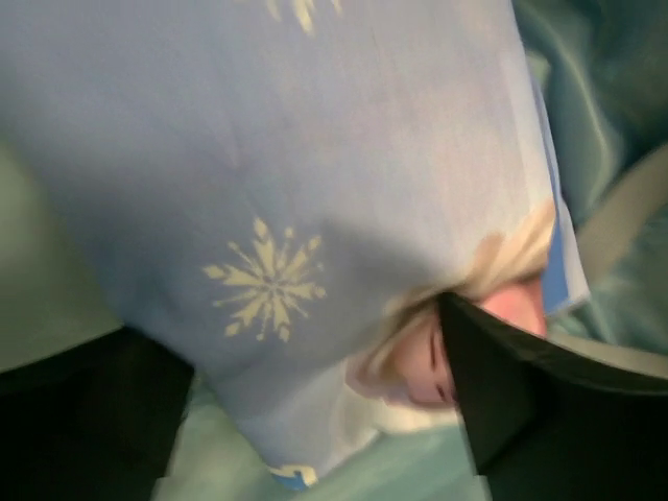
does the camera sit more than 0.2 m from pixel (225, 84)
No.

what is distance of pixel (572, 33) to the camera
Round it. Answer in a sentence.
The picture puts pixel (572, 33) at a depth of 0.16 m.

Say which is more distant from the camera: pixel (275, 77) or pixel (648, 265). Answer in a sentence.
Seen from the camera, of pixel (275, 77) and pixel (648, 265) the further one is pixel (648, 265).

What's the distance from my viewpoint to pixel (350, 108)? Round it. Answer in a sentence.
Along the camera's viewing axis, pixel (350, 108) is 0.11 m out.

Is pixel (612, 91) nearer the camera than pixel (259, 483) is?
Yes.

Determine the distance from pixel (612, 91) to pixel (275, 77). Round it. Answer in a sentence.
The distance separating pixel (612, 91) and pixel (275, 77) is roughly 0.14 m.

